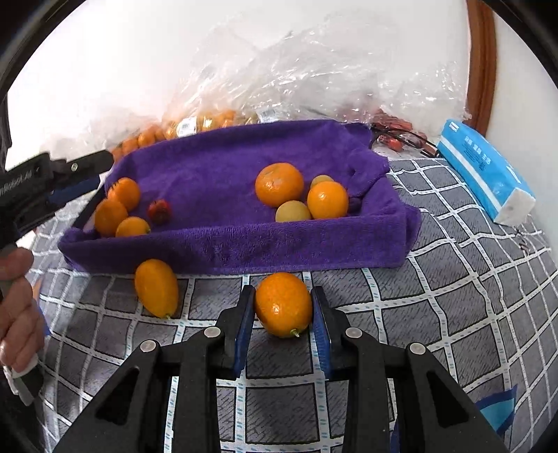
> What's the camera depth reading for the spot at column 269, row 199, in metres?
0.175
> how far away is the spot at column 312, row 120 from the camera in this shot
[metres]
0.262
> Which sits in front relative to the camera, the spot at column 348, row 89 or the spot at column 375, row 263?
spot at column 375, row 263
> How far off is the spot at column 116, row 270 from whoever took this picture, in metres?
0.147
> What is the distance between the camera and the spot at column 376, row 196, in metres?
0.157
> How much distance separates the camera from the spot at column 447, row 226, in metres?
0.162
